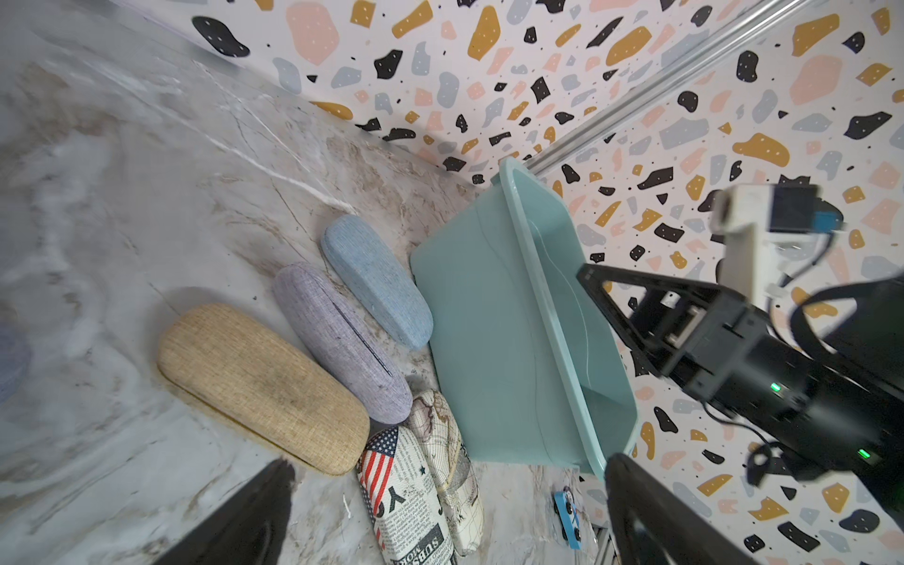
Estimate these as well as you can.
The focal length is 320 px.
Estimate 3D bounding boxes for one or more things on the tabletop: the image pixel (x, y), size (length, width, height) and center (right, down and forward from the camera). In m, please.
printed fabric pouch: [338, 339]; [0.148, 0.027, 0.060]; [-0.098, 0.056, 0.264] m

